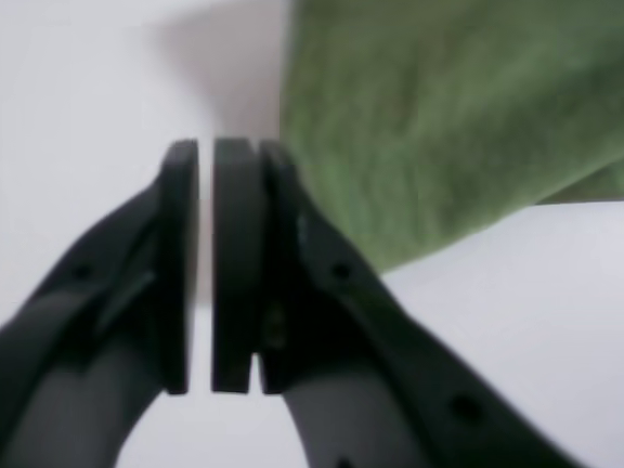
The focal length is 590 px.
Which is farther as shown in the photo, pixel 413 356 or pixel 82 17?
pixel 82 17

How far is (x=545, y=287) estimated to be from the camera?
0.21m

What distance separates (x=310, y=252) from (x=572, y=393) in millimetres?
156

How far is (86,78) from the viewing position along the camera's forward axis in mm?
183

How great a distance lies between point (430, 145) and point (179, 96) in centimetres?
8.4

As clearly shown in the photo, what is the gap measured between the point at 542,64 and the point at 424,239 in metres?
0.07

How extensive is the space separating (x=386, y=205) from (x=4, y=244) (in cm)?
12.4

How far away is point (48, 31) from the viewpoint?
0.596 feet

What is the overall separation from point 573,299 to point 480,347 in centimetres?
3.6

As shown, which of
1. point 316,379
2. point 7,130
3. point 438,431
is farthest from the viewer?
point 7,130

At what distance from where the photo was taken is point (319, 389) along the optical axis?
8.9 centimetres

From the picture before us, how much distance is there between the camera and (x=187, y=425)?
0.19 meters

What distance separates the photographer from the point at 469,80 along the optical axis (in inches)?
8.01

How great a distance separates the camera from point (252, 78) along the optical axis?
19.2cm

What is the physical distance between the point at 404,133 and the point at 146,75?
8.7 centimetres

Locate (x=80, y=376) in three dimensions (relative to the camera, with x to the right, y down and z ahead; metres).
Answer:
(-0.029, 0.018, 0.071)

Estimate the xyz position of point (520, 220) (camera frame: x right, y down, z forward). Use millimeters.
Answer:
(69, -5, 211)

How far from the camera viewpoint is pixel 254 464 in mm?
190

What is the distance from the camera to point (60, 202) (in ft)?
0.59

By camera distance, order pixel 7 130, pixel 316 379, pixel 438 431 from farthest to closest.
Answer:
pixel 7 130, pixel 316 379, pixel 438 431

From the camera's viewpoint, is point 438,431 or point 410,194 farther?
point 410,194

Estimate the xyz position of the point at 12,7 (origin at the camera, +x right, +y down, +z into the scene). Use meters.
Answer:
(-0.099, -0.076, 0.180)

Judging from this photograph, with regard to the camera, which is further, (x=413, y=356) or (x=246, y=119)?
(x=246, y=119)
